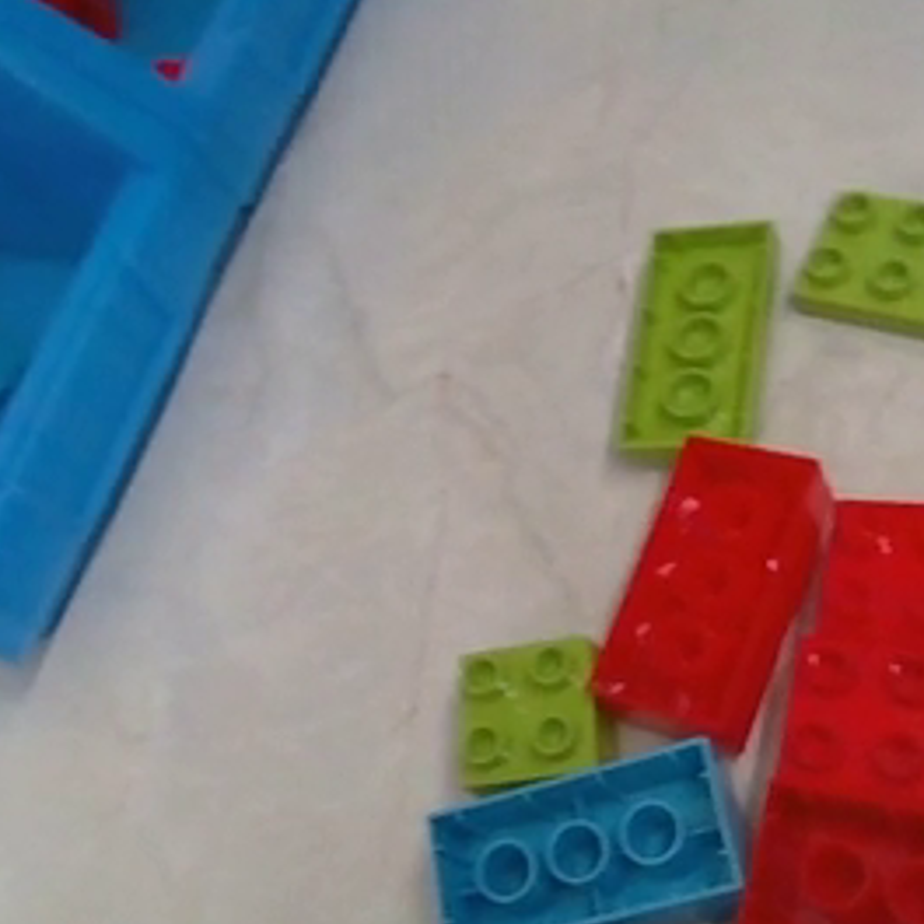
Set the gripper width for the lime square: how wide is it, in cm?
3.2 centimetres
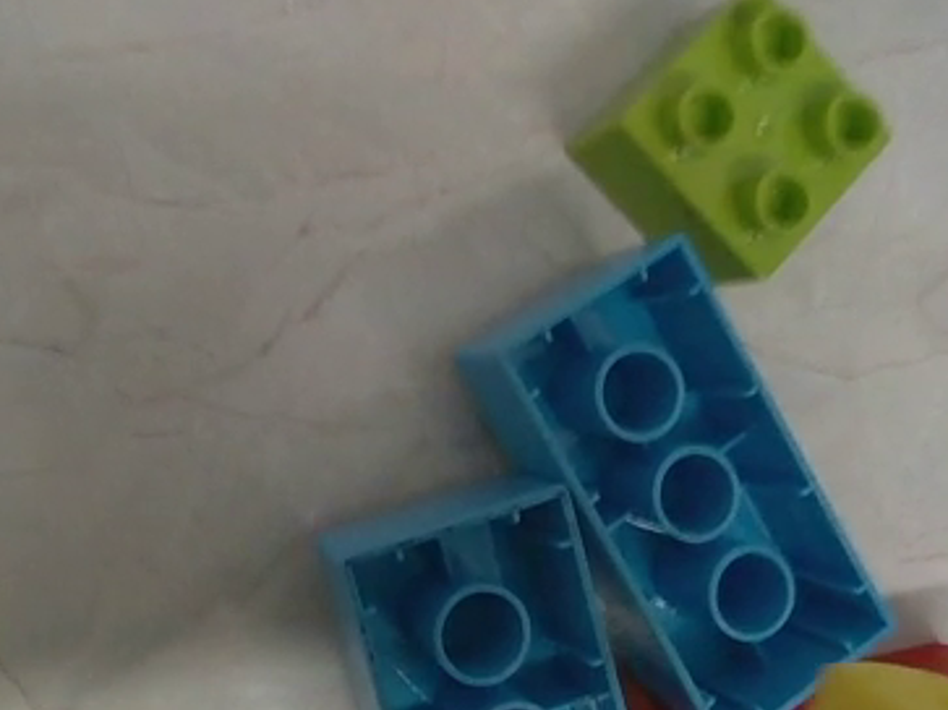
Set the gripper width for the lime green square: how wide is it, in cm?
3.6 centimetres
